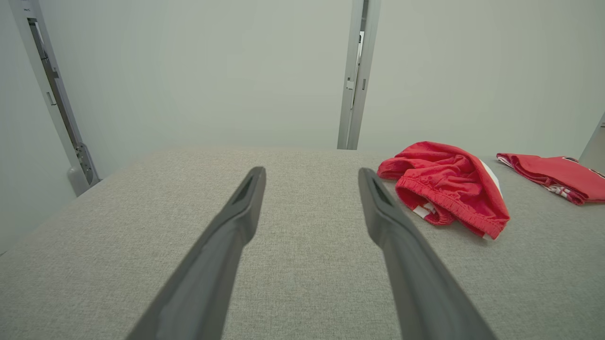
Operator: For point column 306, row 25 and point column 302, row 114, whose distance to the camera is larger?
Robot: Point column 302, row 114.
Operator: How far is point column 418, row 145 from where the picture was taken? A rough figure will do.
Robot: Approx. 17 in.
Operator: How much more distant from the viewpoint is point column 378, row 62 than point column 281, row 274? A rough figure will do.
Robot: Approx. 20 in.
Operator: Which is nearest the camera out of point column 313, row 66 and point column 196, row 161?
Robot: Point column 196, row 161.
